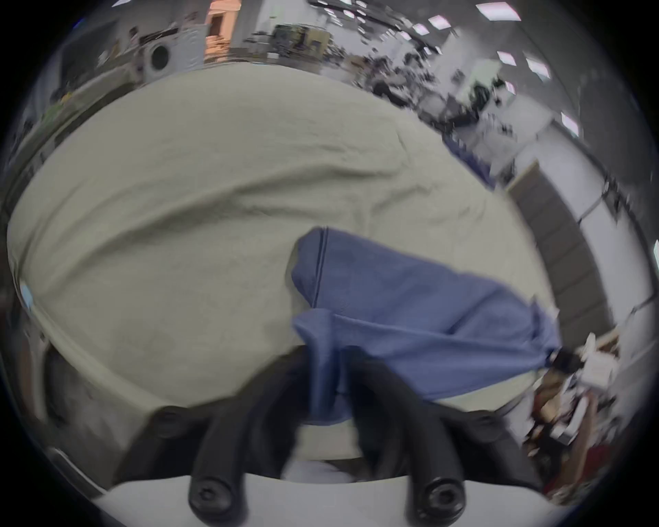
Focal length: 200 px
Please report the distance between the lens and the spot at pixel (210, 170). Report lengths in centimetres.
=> Around 15.0 cm
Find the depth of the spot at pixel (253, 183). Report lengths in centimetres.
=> Around 15.7 cm
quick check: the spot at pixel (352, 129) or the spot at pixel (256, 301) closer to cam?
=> The spot at pixel (256, 301)
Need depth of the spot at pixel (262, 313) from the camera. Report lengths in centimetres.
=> Around 11.6 cm
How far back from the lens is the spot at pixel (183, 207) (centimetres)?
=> Around 12.2 cm
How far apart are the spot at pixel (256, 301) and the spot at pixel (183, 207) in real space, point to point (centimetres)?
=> Around 9.9 cm
